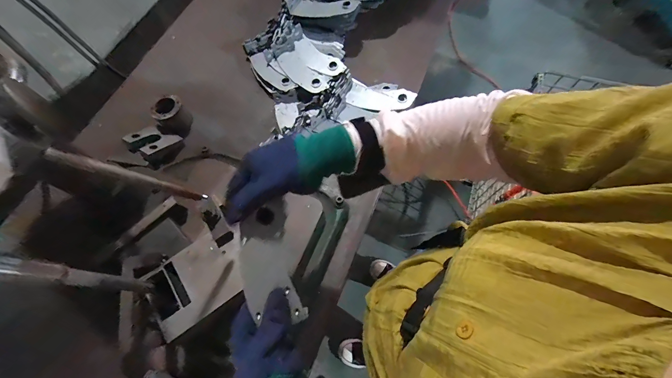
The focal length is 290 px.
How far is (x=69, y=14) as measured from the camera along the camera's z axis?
1.030 m

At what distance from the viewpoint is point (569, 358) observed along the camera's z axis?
0.161 metres

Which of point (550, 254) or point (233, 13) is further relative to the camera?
point (233, 13)

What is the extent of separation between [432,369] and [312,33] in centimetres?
82.1

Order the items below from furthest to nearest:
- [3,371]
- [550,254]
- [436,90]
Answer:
1. [436,90]
2. [3,371]
3. [550,254]

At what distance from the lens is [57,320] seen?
0.568m

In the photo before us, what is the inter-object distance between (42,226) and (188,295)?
0.469 meters

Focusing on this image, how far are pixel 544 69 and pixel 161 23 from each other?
2.159 metres

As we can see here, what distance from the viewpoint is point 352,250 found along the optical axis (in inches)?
27.11

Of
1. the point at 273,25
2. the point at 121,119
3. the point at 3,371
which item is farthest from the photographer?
the point at 273,25

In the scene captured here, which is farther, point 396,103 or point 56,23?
point 56,23

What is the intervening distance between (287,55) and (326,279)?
580 mm

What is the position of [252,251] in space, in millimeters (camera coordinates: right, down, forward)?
(-104, 78, 367)

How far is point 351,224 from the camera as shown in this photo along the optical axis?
0.695m

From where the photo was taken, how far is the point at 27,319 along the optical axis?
54.8 cm

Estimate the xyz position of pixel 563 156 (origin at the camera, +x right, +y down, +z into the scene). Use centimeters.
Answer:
(19.5, -2.8, 25.2)

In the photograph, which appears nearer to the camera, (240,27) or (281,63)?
(281,63)

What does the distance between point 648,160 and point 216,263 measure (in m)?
0.516

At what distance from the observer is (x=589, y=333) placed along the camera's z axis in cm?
17.0

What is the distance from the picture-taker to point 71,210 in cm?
69.6

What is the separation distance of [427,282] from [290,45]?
688 mm

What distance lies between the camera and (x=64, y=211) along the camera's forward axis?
2.252 ft

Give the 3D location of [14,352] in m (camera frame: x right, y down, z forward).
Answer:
(-0.571, 0.290, 0.523)
